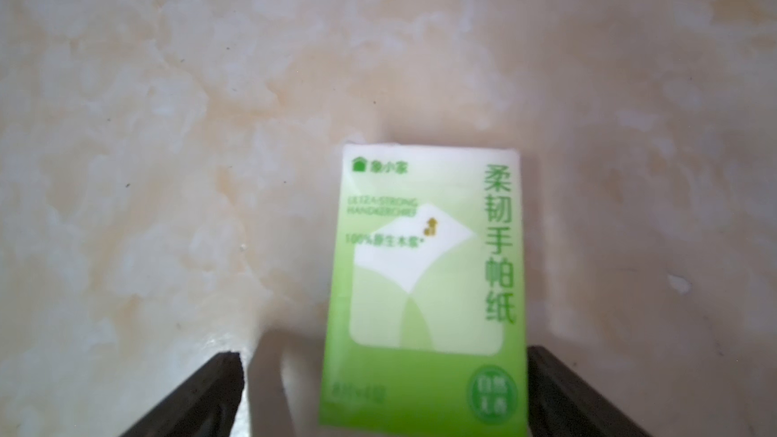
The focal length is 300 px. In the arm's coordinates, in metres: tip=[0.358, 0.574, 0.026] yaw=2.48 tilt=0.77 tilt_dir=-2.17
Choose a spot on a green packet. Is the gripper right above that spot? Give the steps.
Green packet: at (425, 373)
Going straight down, the gripper lands at: (376, 375)
Offset right in the picture ≈ 0.014 m
Offset up in the picture ≈ 0.005 m
Picture right, in the arm's axes = (cos(yaw), sin(yaw)) = (cos(2.48), sin(2.48)) = (-0.789, 0.614)
Picture up, in the arm's axes = (-sin(yaw), cos(yaw)) = (-0.614, -0.789)
Move = offset right × picture right + offset up × picture up = 0.014 × (-0.789, 0.614) + 0.005 × (-0.614, -0.789) = (-0.014, 0.005) m
Target = tip + move = (0.358, 0.574) + (-0.014, 0.005) = (0.344, 0.579) m
Length of the move = √((-0.014)² + 0.005²) = 0.015 m
Lined up (within 0.02 m)? 0.015 < 0.02, so yes
